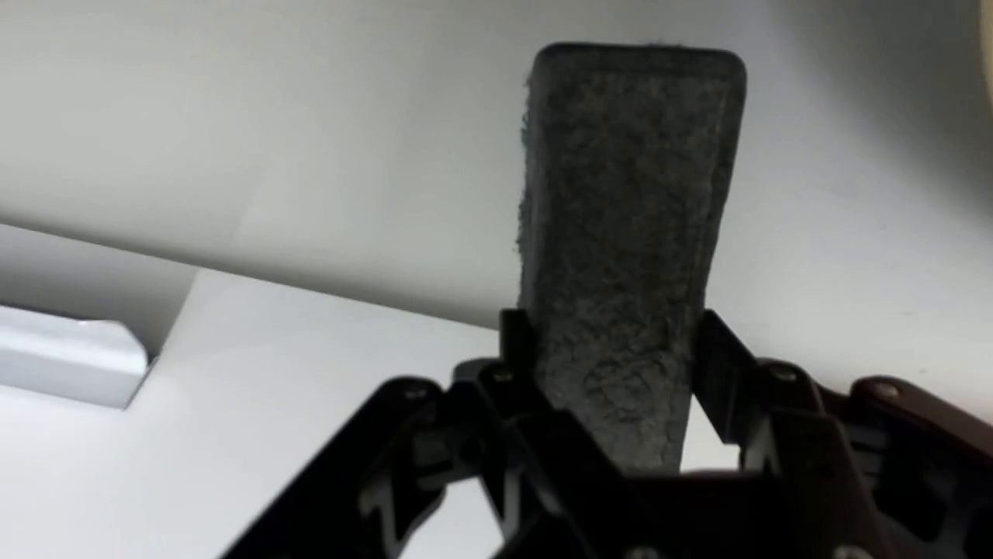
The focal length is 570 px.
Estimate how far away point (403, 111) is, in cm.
32.6
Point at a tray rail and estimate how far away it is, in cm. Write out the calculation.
Location: (69, 354)
Endpoints: (66, 397), (77, 319)
Size in the image = √((77 - 66)² + (397 - 319)²) = 79 px
True size ≈ 4.9 cm
Distance from the camera = focal length × true size / size in the image = 570 × 4.9 / 79 = 35.4 cm
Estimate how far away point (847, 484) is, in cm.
8.5
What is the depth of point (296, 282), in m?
0.440
